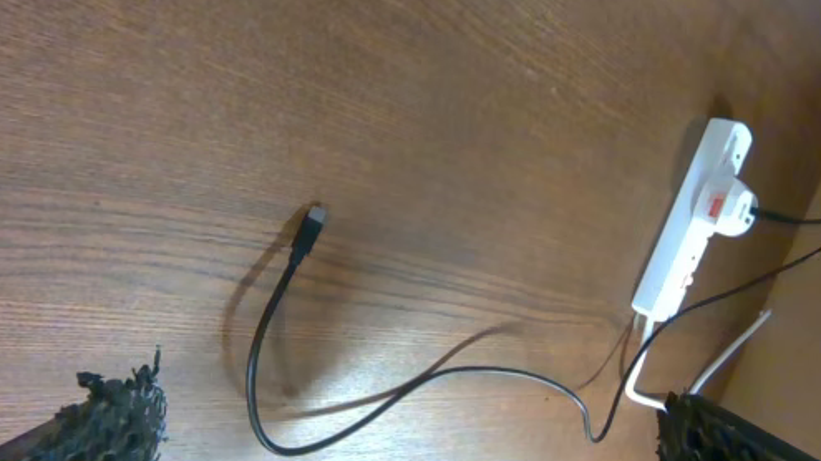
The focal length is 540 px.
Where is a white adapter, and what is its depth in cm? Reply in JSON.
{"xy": [714, 203], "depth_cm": 49.2}
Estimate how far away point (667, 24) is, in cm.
42.8
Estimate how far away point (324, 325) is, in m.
0.318
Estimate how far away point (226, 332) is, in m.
0.280
